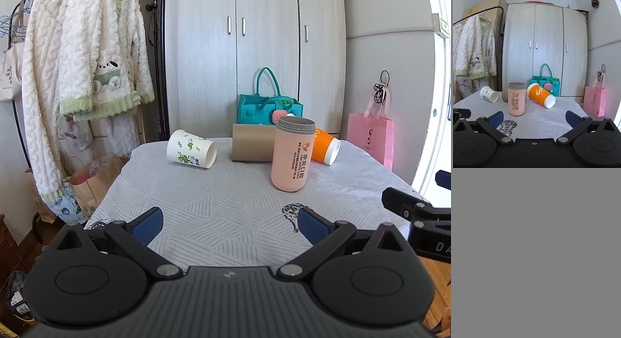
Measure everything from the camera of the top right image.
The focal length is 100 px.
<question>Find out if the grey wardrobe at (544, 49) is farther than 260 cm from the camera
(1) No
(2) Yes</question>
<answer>1</answer>
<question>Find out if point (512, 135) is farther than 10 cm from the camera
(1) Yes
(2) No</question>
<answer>1</answer>
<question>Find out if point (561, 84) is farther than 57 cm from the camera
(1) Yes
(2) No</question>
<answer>1</answer>
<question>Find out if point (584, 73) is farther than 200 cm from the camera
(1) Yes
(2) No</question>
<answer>2</answer>
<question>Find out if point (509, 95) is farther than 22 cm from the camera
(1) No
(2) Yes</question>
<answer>2</answer>
